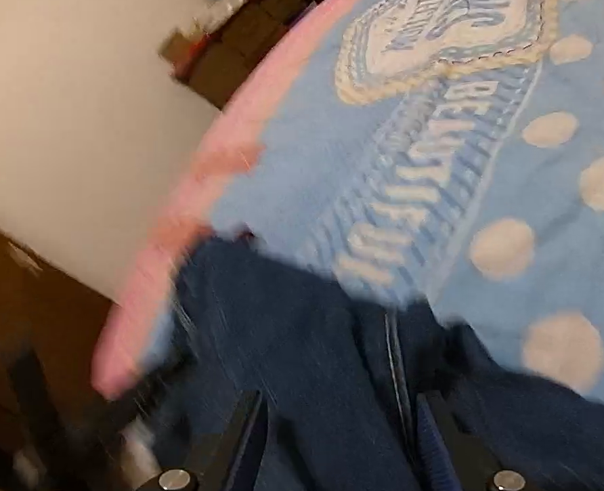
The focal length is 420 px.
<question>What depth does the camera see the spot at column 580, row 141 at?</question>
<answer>roughly 15.3 cm</answer>
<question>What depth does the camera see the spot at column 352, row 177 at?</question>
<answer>roughly 30.1 cm</answer>
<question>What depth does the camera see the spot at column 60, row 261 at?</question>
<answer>roughly 193.7 cm</answer>
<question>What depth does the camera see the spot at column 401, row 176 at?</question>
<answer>roughly 25.1 cm</answer>
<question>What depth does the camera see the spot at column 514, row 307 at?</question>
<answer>roughly 13.9 cm</answer>
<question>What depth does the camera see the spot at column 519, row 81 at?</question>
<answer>roughly 21.0 cm</answer>
